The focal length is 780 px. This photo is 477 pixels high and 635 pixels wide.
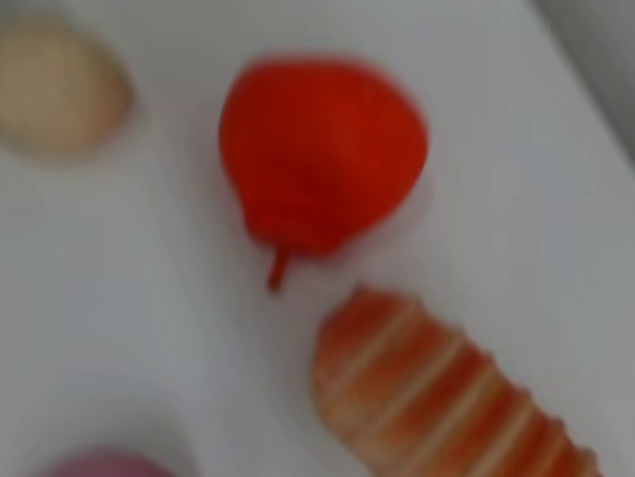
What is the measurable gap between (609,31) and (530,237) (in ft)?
0.453

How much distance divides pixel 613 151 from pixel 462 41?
95 mm

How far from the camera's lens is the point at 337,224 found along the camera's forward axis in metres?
0.311

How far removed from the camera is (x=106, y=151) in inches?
12.84

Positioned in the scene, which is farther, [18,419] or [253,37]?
[253,37]

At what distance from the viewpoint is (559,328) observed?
0.343m

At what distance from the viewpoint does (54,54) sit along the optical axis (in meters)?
0.291

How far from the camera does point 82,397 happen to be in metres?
0.278

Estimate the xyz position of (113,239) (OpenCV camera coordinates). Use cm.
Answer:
(-8.1, 0.1, 30.8)

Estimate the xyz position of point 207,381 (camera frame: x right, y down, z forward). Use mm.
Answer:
(-41, 54, 292)

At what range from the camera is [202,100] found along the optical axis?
0.350 meters

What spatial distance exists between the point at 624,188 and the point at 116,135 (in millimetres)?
244

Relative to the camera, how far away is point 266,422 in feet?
0.954

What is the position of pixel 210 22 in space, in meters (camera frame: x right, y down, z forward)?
(-0.051, -0.102, 0.371)

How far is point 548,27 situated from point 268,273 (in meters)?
0.225

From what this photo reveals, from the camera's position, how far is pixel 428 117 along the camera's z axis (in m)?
0.378

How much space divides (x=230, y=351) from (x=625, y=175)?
8.73 inches

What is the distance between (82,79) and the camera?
0.297 m

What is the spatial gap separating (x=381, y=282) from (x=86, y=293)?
0.120 metres

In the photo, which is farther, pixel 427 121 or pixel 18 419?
pixel 427 121
